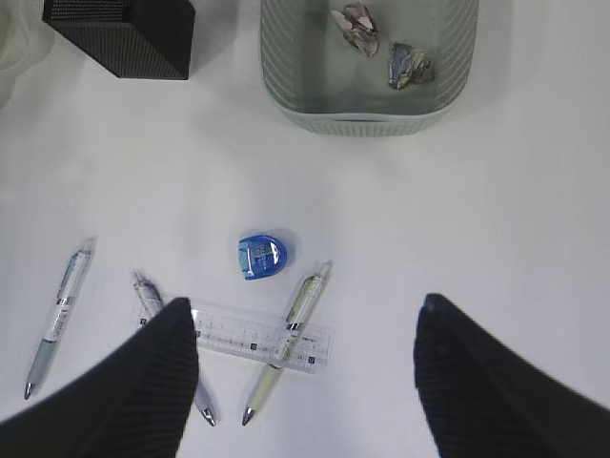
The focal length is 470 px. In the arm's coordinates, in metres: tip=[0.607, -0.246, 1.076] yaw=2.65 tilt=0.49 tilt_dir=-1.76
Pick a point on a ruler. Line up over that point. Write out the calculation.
Ruler: at (227, 329)
Going straight down, the gripper lands at: (348, 252)
Offset right in the image ≈ -0.106 m
Offset up in the image ≈ -0.066 m
Image right, in the arm's axes = (cos(yaw), sin(yaw)) = (cos(2.65), sin(2.65)) = (-0.882, 0.472)
Image up, in the arm's axes = (-sin(yaw), cos(yaw)) = (-0.472, -0.882)
Move = offset right * image right + offset up * image up = -0.106 * (-0.882, 0.472) + (-0.066) * (-0.472, -0.882) = (0.125, 0.008) m
Goal = tip + move = (0.607, -0.246) + (0.125, 0.008) = (0.732, -0.238) m
Length of the move = sqrt(0.125^2 + 0.008^2) = 0.125 m
Lined up before moving (within 0.02 m)? 0.125 >= 0.02, so no
